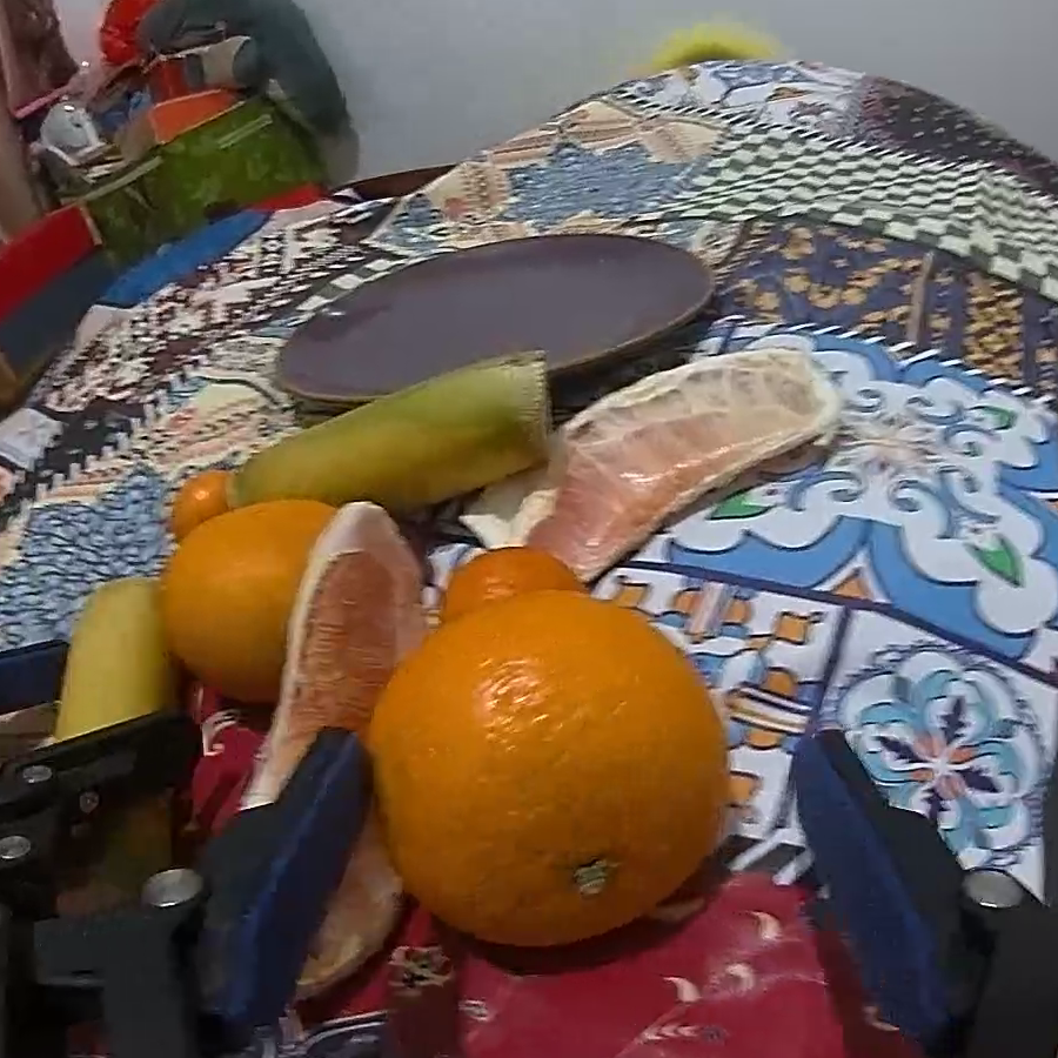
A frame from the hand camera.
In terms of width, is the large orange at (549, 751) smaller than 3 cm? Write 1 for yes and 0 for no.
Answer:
0
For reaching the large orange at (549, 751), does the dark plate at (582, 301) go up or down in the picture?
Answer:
Down.
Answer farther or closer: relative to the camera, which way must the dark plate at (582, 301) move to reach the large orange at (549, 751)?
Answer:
Closer.
